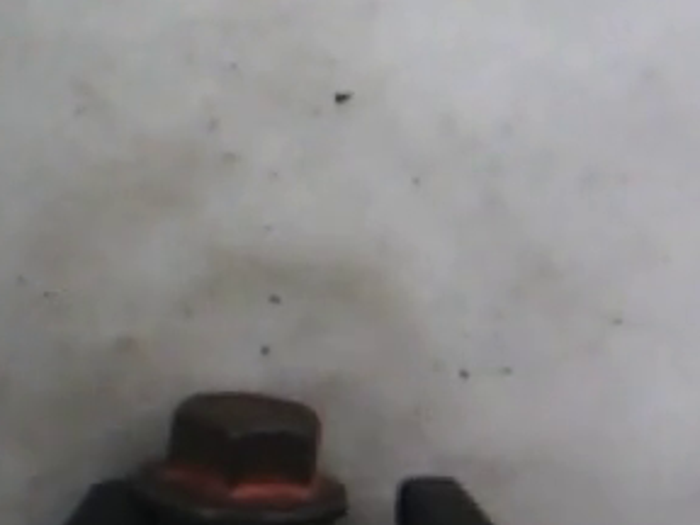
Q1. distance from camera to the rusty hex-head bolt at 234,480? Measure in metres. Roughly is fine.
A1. About 0.11 metres

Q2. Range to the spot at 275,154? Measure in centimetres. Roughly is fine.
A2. About 12 centimetres

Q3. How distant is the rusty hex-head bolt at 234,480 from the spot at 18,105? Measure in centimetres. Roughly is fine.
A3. About 4 centimetres

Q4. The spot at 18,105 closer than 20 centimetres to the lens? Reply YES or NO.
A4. YES

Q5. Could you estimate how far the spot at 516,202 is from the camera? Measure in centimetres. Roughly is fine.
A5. About 13 centimetres

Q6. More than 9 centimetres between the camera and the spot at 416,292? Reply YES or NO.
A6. YES

